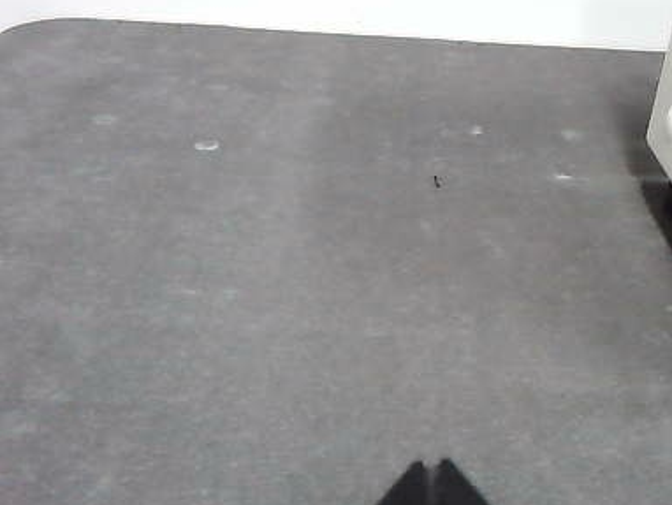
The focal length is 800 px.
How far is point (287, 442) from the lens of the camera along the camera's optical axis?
0.953ft

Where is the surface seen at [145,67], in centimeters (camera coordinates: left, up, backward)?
(14.1, 13.8, -63.0)

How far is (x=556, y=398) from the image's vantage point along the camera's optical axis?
1.010 feet

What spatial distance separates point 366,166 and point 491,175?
0.076m

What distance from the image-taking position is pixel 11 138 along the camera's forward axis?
0.513 metres

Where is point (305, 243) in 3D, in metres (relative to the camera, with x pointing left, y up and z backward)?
(0.015, 0.004, -0.409)

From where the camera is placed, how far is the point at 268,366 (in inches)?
12.87

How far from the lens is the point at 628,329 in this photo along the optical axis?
0.346 m

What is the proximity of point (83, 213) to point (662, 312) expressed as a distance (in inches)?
11.61

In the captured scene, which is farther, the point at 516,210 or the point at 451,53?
the point at 451,53

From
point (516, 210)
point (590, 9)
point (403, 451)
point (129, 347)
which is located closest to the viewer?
point (403, 451)

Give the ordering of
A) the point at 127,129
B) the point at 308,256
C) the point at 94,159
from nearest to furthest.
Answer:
1. the point at 308,256
2. the point at 94,159
3. the point at 127,129

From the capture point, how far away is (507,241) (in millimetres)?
412

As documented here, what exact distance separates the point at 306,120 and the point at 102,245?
0.617 ft

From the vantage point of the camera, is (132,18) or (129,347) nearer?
(129,347)

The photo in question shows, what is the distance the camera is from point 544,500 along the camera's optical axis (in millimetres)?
265

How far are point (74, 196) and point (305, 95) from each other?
0.197 meters

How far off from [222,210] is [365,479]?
0.204 m

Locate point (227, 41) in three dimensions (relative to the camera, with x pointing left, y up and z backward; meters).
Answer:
(0.088, 0.175, -0.691)

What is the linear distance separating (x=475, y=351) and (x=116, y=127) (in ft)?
0.992

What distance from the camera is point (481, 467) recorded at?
0.913 feet

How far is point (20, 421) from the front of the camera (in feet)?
0.994

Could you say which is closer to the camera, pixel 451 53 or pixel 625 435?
pixel 625 435
